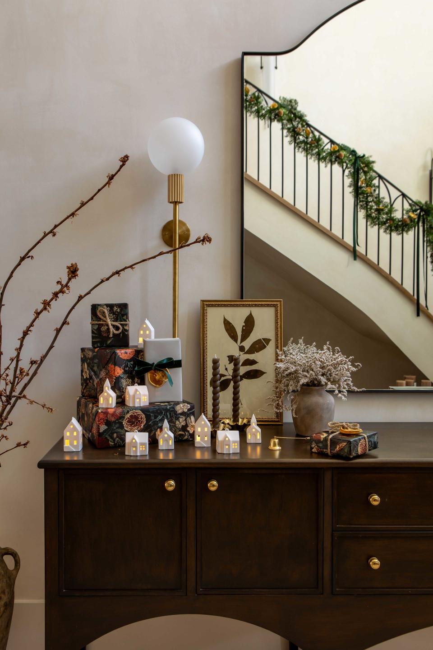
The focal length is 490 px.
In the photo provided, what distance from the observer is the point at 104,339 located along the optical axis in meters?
1.70

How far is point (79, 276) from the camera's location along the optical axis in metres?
1.94

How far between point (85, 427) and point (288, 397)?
0.75 metres

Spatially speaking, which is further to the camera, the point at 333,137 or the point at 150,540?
the point at 333,137

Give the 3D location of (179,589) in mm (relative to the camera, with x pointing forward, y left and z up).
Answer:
(1416, 108, -764)

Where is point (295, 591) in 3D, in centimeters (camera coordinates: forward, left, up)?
(141, -23, -77)

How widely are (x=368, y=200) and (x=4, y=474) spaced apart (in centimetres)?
181

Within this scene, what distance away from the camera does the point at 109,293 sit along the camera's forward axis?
194 centimetres

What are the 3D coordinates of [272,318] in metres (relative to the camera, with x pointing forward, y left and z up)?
(1.91, -0.22, 0.02)

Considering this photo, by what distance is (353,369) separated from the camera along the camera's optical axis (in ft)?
5.45

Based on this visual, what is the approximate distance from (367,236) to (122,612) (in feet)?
5.06

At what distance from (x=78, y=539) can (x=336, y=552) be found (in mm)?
745

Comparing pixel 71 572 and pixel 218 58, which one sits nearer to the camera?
pixel 71 572

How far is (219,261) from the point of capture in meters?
1.95

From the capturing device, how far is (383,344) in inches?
75.3

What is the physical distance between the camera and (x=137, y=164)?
6.34ft

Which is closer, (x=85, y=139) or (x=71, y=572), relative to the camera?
(x=71, y=572)

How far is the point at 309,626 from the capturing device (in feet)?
4.63

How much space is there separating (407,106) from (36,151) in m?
1.47

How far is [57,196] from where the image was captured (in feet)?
6.35

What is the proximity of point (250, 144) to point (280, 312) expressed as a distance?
67 cm
